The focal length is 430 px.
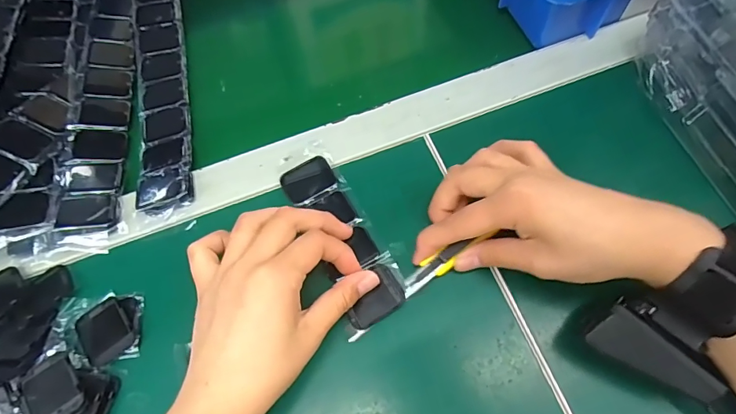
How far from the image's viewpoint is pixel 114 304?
0.296 meters

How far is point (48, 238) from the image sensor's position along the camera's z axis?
308 millimetres

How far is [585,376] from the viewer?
10.37 inches

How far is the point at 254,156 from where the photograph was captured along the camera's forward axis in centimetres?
34.7

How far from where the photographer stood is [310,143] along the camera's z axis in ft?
1.129

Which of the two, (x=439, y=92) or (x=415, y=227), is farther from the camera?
(x=439, y=92)

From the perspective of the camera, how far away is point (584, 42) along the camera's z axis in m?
0.365

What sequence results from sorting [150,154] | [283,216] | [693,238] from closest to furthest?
[693,238]
[283,216]
[150,154]

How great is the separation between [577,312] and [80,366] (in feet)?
1.081

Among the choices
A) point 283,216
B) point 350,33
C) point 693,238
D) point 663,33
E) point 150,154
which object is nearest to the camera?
point 693,238

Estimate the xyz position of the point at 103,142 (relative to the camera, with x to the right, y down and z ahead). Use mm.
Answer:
(-223, -54, 362)

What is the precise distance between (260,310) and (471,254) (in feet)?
0.448

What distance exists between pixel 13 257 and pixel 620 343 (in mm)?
416

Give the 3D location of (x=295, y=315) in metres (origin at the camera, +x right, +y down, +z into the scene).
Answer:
(-0.041, 0.062, 0.243)

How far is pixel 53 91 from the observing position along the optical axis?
0.380 metres

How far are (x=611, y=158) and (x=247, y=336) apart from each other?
0.340 meters

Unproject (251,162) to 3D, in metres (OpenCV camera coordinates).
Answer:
(-0.094, -0.036, 0.345)

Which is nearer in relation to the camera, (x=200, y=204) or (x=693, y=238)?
(x=693, y=238)

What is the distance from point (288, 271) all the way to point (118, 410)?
0.157 metres

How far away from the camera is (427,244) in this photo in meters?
0.280

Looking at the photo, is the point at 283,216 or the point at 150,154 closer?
the point at 283,216

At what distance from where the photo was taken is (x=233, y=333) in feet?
0.755

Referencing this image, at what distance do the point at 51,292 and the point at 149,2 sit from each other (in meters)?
0.290
